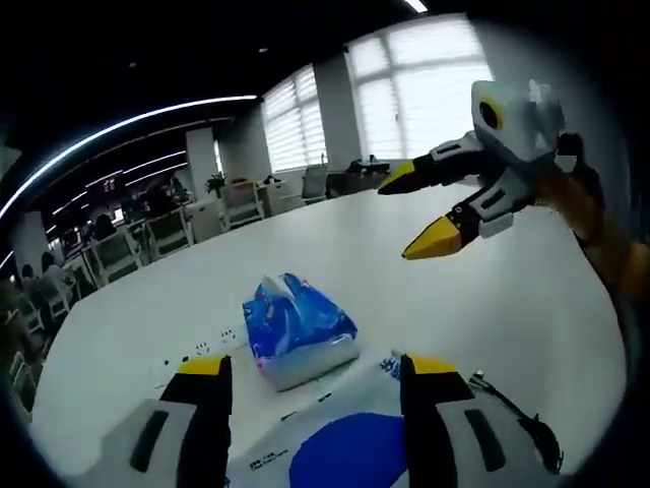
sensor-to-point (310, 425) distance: 0.5 ft
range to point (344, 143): 8.6 ft
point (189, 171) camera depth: 14.9 ft
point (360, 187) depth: 7.1 ft
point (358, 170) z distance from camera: 7.1 ft
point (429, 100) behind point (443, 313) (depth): 4.1 ft
